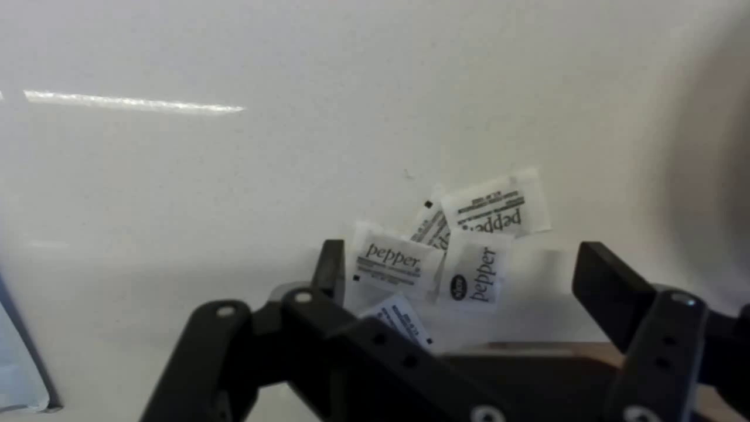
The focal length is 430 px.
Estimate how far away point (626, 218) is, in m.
0.17
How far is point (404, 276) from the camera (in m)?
0.18
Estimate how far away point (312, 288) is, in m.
0.12
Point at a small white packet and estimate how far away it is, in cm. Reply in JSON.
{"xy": [501, 206], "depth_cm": 17.0}
